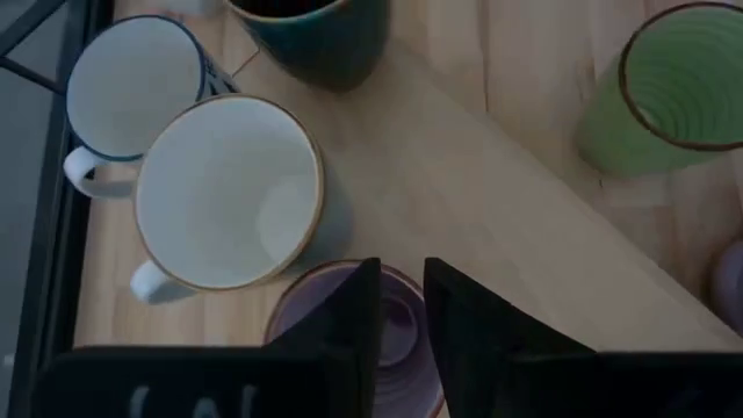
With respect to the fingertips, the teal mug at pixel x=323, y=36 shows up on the left side of the frame.
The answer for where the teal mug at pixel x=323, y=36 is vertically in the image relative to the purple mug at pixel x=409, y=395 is up.
